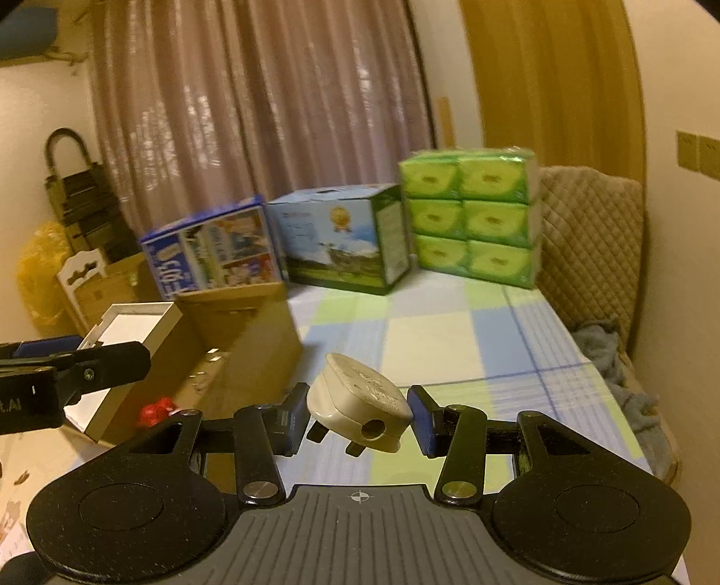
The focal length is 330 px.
Where along the depth axis is the beige three-pin plug at (360, 401), counting from the camera?
~11.6 centimeters.
What's the distance from my viewpoint to the point at (409, 80)?
~130.8 centimeters.
By what amount is the grey cloth at (599, 347) deeper than the point at (305, 361)?
~17.2 centimeters.
Tell me the distance from the viewpoint to the cardboard box at (242, 347).
~37.0 centimeters.
how far away is the beige three-pin plug at (360, 401) from the cardboard box at (242, 347)
~28.9 centimeters.
For the point at (564, 244) and the point at (433, 473), how much farther from the camera is the first?
~39.4 centimeters.
Could you tell me how far apart the grey cloth at (599, 347) and the point at (305, 361) really are?
~72.1 centimeters.
What's the range from the camera to the point at (262, 319)?
~42.3 centimeters.
